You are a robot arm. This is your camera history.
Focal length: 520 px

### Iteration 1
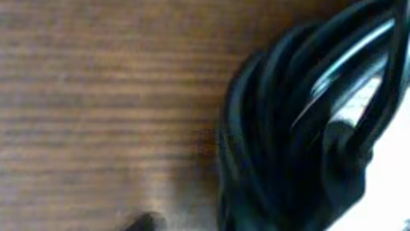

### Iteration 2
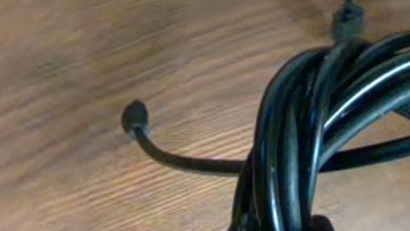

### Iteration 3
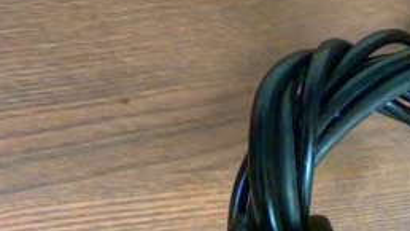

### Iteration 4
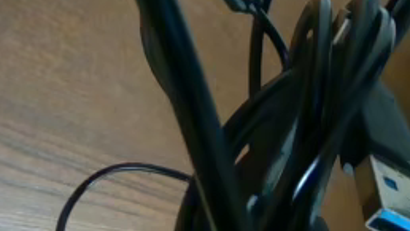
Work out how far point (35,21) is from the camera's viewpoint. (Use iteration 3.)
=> 0.219 m.
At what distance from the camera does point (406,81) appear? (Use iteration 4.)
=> 0.815 m.
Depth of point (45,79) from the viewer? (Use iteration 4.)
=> 0.350 m.
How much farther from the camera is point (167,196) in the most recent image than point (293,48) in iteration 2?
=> 0.225 m.
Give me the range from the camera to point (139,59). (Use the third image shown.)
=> 0.218 m.
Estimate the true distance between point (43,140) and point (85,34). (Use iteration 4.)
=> 0.075 m.
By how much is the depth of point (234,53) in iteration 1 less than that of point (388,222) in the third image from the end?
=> 0.150 m.
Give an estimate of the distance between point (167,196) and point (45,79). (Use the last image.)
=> 0.162 m.
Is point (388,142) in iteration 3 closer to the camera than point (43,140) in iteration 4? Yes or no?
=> Yes.
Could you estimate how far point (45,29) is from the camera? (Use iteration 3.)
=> 0.219 m.
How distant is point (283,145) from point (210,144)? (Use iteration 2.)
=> 0.144 m.
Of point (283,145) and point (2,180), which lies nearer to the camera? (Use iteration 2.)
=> Point (283,145).
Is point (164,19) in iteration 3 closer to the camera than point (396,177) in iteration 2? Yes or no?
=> Yes.
